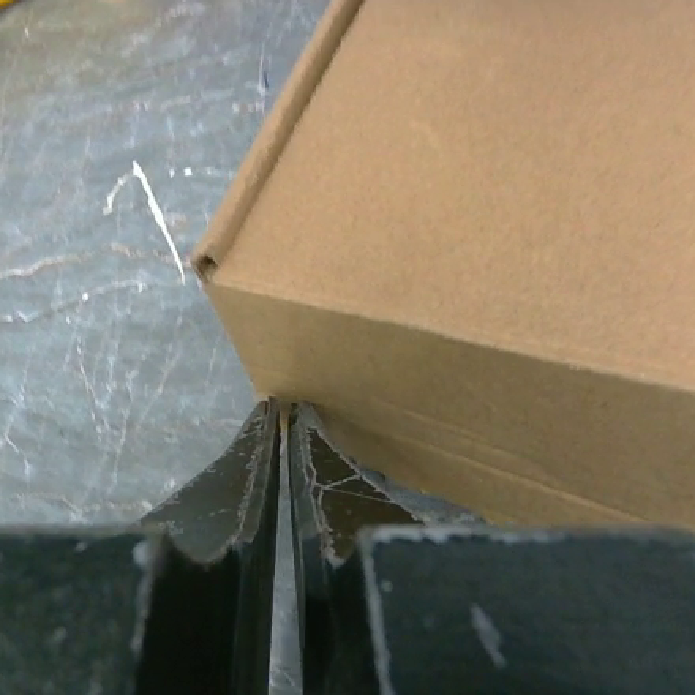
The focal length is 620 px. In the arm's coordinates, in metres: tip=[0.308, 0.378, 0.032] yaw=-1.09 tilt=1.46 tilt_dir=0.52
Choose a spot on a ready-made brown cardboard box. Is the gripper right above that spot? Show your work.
Ready-made brown cardboard box: pixel (499, 240)
Going straight down, the gripper lands at: (283, 416)
Gap right in the picture ≈ 0.053 m
Gap up in the picture ≈ 0.005 m
Picture right, in the arm's axes = (cos(yaw), sin(yaw)) = (cos(-1.09), sin(-1.09)) = (0.462, -0.887)
Picture up, in the arm's axes = (-sin(yaw), cos(yaw)) = (0.887, 0.462)
Move = gap right × picture right + gap up × picture up = 0.053 × (0.462, -0.887) + 0.005 × (0.887, 0.462) = (0.029, -0.045) m
New position = tip + move = (0.308, 0.378) + (0.029, -0.045) = (0.337, 0.333) m
Distance to move = √(0.029² + (-0.045)²) = 0.054 m
Lined up (within 0.02 m)? 0.054 ≥ 0.02, so no
